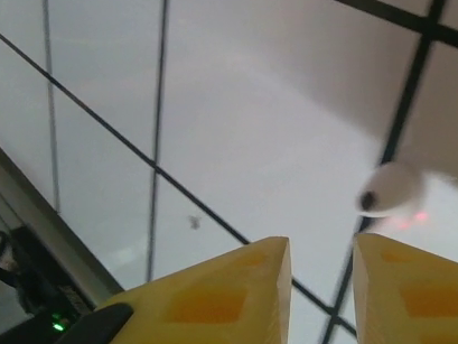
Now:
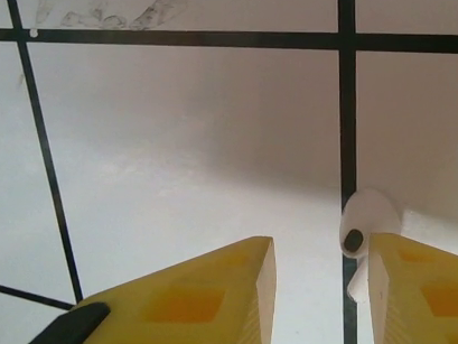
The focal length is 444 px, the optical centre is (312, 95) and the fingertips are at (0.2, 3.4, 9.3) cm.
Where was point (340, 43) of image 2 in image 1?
[424, 28]
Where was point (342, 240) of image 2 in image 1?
[360, 194]
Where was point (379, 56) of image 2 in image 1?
[455, 53]
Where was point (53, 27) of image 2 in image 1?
out of view
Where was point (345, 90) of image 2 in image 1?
[414, 71]
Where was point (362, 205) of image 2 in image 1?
[388, 175]
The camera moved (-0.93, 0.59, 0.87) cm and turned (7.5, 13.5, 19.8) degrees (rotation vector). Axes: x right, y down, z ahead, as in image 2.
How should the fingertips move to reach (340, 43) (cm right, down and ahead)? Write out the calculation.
Match in image 1: (424, 28)
Lens distortion: small
Without the rotation = (424, 28) rotated by (-7.5, -13.5, -19.8) degrees = (300, 72)
Parallax in x = 300 - 340 = -40 px
Pixels from centre = 300 - 312 = -12 px
Depth = (focal length * move right - pixels from centre * move ahead) / parallax = (444 * (-0.93) - (-12) * 0.87) / (-40) = (-412.92 - (-10.44)) / (-40) = -402.48 / (-40) = 10.1 cm
Right of the camera = (x - centre x) * depth / focal length = (340 - 312) * 10.1 / 444 = 0.6 cm
Down from the camera = (y - centre y) * depth / focal length = (43 - 95) * 10.1 / 444 = -1.2 cm
From the fingertips = (right, down, depth) - fingertips = (0.6, -1.2, 10.1) - (0.2, 3.4, 9.3) = (0.4, -4.6, 0.8) cm
Is that point where the fingertips would close? no
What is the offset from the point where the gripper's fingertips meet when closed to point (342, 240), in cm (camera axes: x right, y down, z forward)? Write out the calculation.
Match in image 1: (360, 194)
Lens distortion: small
Without the rotation = (360, 194) rotated by (-7.5, -13.5, -19.8) degrees = (299, 250)
Parallax in x = 299 - 342 = -43 px
Pixels from centre = 299 - 312 = -13 px
Depth = (focal length * move right - pixels from centre * move ahead) / parallax = (444 * (-0.93) - (-13) * 0.87) / (-43) = (-412.92 - (-11.31)) / (-43) = -401.61 / (-43) = 9.3 cm
Right of the camera = (x - centre x) * depth / focal length = (342 - 312) * 9.3 / 444 = 0.6 cm
Down from the camera = (y - centre y) * depth / focal length = (240 - 95) * 9.3 / 444 = 3.0 cm
From the fingertips = (right, down, depth) - fingertips = (0.6, 3.0, 9.3) - (0.2, 3.4, 9.3) = (0.4, -0.4, 0.0) cm
Is that point where the fingertips would close? yes
